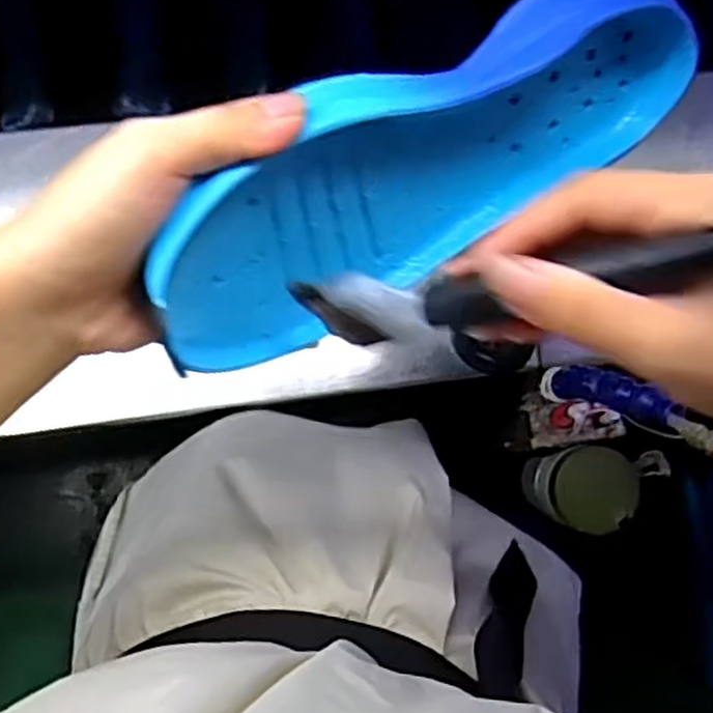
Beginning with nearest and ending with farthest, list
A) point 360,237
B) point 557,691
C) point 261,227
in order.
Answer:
point 261,227, point 360,237, point 557,691

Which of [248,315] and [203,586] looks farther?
[203,586]

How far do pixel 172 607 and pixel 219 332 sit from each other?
17.3cm

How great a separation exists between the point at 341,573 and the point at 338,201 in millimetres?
186

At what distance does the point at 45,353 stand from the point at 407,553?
0.215 meters

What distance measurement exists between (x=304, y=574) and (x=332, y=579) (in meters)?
0.014

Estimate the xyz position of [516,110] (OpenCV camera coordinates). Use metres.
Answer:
(0.069, -0.105, 0.343)

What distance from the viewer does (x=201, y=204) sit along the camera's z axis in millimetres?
262

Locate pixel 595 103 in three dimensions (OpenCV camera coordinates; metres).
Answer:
(0.111, -0.118, 0.371)

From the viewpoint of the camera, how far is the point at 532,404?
0.719 m

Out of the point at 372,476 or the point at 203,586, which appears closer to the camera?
the point at 203,586

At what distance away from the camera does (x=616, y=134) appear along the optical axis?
381 mm

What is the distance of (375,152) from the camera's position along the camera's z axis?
1.024 ft

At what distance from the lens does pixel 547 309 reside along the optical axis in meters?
0.231

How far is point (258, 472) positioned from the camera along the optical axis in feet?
1.546

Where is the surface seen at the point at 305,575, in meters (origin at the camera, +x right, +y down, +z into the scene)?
(-0.025, 0.109, 0.396)

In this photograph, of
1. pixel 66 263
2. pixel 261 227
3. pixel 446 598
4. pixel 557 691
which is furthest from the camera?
pixel 557 691

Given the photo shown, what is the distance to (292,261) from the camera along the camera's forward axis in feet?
1.033

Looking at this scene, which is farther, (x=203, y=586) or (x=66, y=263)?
(x=203, y=586)

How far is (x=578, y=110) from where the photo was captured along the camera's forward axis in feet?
1.203

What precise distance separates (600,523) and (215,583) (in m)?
0.391

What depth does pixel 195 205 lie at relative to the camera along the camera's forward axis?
26.2 centimetres

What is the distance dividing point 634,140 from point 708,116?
1.244 ft
